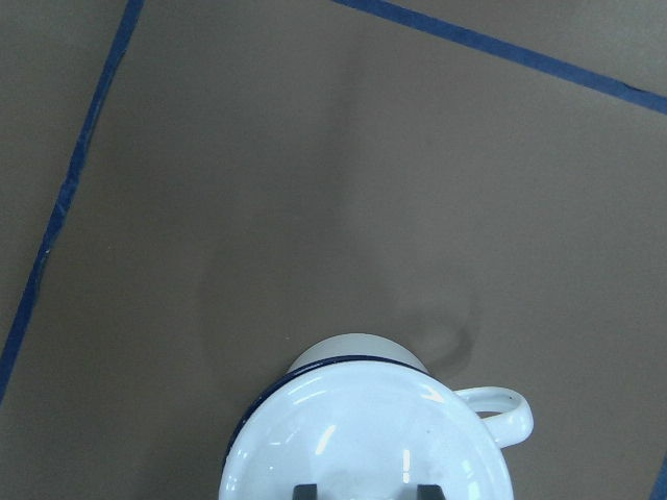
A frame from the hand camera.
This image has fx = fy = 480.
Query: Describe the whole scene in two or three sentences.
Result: A shiny white disc, like a plate or lid, covers a white item with a loop handle near the bottom of the view. The plain grey-brown surface around it is mostly empty and marked with blue lines. Two small dark tips, probably the gripper's, show at the bottom edge.
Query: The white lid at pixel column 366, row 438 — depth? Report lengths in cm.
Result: 17.6 cm.
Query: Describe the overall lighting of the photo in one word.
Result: Dim
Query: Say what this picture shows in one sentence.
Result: A glossy white round plate or lid with a dark edge sits over a white mug-like item with a handle, on a dull grey-brown surface.
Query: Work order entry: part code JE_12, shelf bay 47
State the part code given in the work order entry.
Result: The part code is JE_12.
